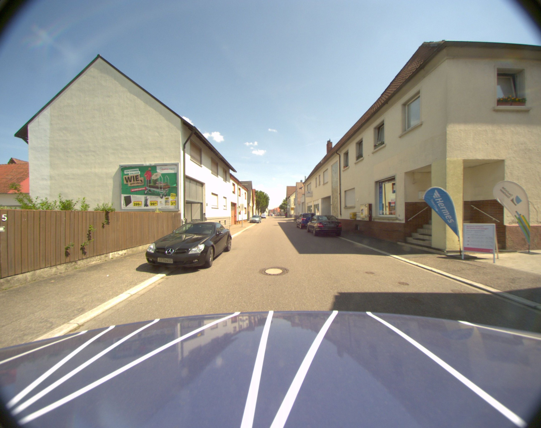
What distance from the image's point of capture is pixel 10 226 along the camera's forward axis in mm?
3914

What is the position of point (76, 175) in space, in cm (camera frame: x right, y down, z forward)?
(-1212, -254, 1182)

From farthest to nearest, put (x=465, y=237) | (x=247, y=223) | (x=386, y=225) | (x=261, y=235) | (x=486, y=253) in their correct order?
(x=247, y=223) > (x=261, y=235) > (x=386, y=225) > (x=465, y=237) > (x=486, y=253)

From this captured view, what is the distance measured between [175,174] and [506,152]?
47.7 feet

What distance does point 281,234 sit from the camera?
48.4 feet

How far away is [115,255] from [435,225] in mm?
11423

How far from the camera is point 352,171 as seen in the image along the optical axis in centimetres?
1403

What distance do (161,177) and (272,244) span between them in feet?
25.2

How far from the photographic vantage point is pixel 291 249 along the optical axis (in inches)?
344

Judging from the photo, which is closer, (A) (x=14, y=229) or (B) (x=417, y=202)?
(A) (x=14, y=229)

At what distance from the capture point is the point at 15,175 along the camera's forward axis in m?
20.2

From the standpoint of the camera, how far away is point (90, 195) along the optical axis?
1173cm

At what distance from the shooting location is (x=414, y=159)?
7.91 m

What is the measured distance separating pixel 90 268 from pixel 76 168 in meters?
10.2

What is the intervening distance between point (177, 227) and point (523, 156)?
14950 millimetres

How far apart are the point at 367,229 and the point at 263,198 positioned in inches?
1538

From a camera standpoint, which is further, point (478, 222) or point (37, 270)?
point (478, 222)

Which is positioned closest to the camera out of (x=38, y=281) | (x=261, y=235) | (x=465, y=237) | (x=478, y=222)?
(x=38, y=281)

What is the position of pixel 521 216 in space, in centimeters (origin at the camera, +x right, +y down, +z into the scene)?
(816, 0, 619)

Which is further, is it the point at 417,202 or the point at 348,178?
the point at 348,178

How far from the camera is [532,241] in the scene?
6545mm

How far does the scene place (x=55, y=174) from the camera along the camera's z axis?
39.1ft

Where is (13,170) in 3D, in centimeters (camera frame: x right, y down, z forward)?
(-2833, -498, 2083)
